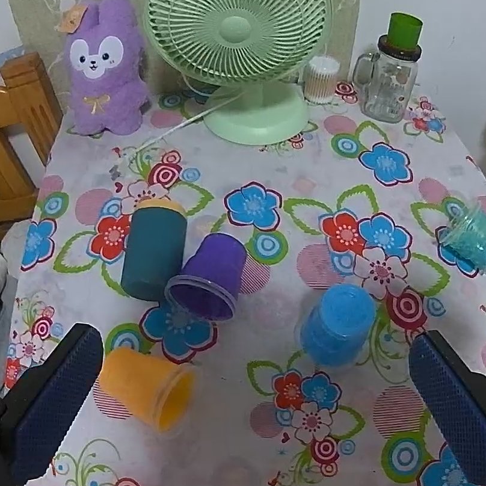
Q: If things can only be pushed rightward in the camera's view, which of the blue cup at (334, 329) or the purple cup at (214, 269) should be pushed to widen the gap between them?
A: the blue cup
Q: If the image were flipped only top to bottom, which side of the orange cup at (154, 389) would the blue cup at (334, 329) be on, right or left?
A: right
